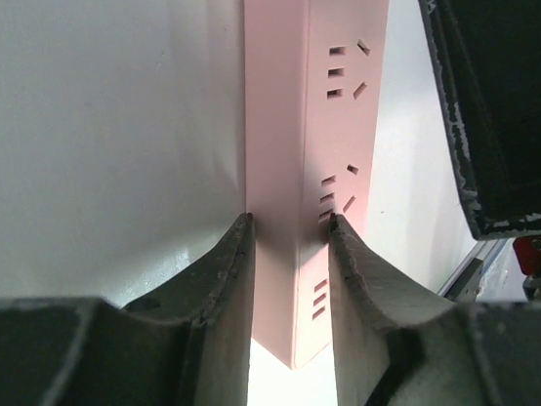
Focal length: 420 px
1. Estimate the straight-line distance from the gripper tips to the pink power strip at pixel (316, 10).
Approximately 7.2 cm.
